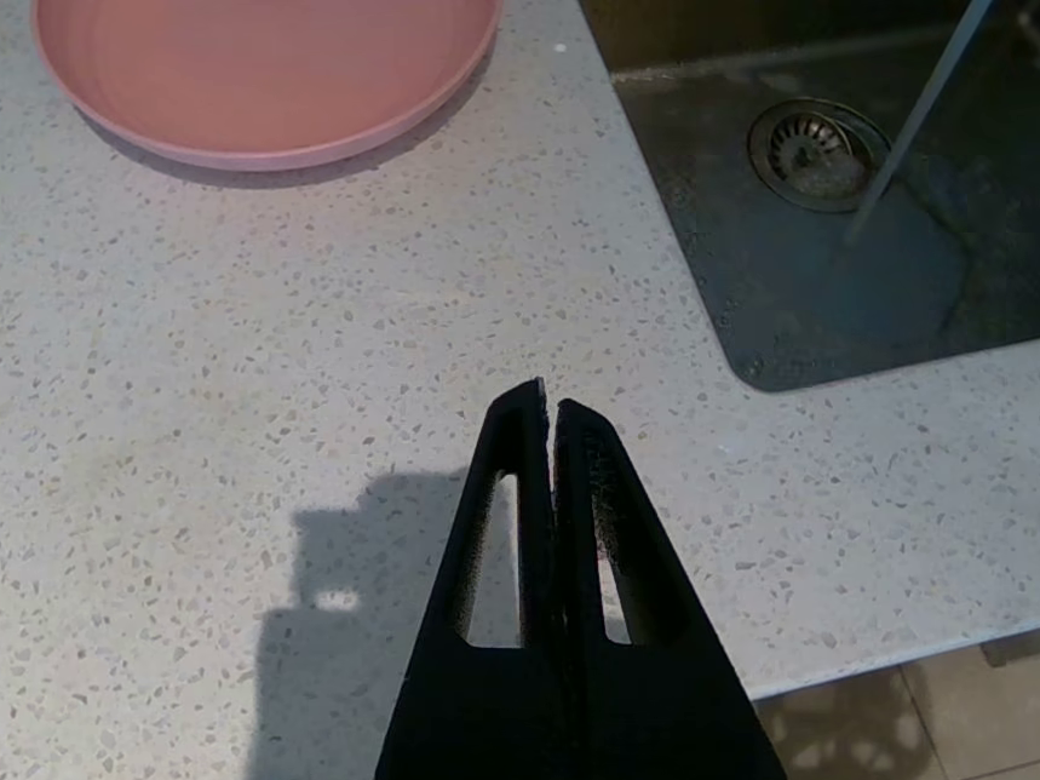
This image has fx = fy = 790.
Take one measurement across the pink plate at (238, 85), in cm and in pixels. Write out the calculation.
Physical size ~ 15.8 cm
Edge pixels: (59, 85), (460, 85)
Size in pixels = 460 - 59 = 401 px
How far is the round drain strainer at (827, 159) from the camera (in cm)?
64.1
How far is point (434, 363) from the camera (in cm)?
29.2
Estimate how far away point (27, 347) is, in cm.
29.1
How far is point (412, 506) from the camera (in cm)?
27.0
